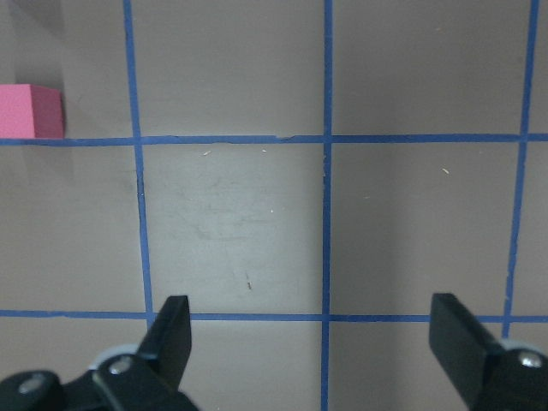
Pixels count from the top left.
[request] Determine the left-right offset of the pinkish-red block from the fingertips. Give it in m. Format: JSON Use signs: + is right.
[reply] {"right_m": -0.299}
[request] How far should I advance the hand so its fingertips are level with the pinkish-red block? Give it in m. Format: JSON
[reply] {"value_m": 0.305}
[request] camera image wise should i go up or down to be aiming at the pinkish-red block
Format: JSON
[reply] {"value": "up"}
